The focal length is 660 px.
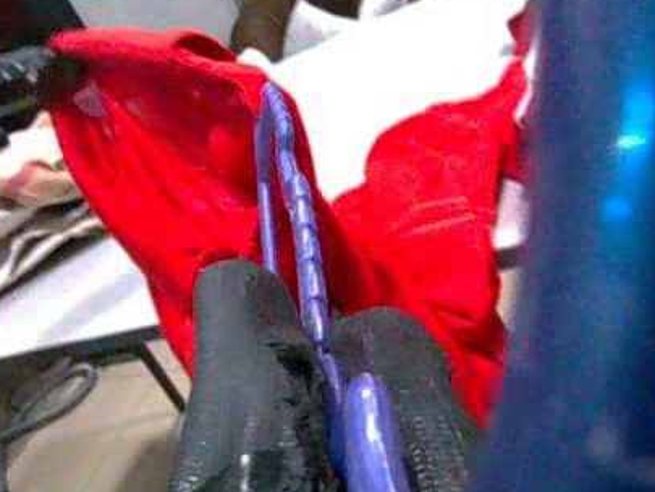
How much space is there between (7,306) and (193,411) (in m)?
0.70

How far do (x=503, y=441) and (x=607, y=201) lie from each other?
21mm

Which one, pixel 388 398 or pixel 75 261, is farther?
pixel 75 261

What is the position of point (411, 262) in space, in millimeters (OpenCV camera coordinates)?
(49, 10, 385)

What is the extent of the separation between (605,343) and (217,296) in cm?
4.8

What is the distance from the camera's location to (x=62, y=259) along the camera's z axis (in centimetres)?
71.7

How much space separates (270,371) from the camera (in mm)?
68

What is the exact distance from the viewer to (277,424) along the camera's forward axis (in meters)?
0.06

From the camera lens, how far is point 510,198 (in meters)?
0.42

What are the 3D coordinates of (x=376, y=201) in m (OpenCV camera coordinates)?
(0.033, -0.031, 0.461)

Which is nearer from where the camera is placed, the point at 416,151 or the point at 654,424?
the point at 654,424

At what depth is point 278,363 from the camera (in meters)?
0.07

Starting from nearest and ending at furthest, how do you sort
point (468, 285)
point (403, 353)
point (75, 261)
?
point (403, 353) → point (468, 285) → point (75, 261)

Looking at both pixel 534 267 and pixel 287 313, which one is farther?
pixel 287 313

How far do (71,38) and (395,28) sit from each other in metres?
0.55

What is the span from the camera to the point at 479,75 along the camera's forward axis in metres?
0.56

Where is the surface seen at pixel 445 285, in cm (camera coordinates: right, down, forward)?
(6.4, 2.2, 36.3)

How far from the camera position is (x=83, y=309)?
56.9 cm

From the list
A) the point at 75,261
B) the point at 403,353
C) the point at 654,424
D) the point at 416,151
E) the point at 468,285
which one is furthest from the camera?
the point at 75,261

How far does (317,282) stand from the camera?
99 mm

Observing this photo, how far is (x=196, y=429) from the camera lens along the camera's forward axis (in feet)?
0.20

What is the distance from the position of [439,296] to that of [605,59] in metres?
0.31

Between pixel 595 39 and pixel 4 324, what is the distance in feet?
2.29
